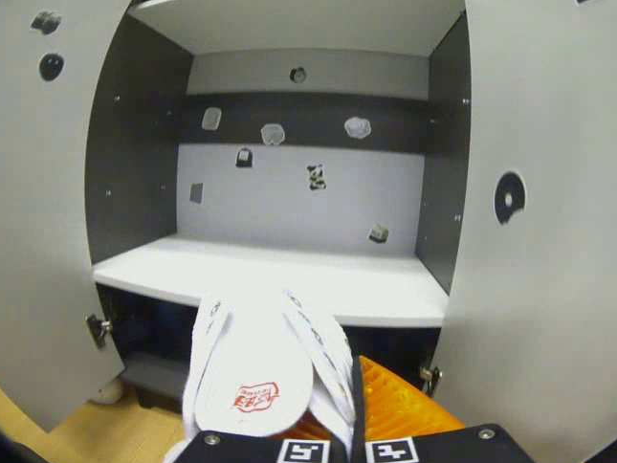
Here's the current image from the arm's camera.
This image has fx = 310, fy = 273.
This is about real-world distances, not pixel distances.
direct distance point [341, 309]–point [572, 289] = 24 cm.
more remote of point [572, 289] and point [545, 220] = Point [545, 220].
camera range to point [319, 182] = 57 cm.
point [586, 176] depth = 10 cm.
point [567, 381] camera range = 10 cm.
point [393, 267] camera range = 48 cm.
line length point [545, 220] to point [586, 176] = 5 cm.
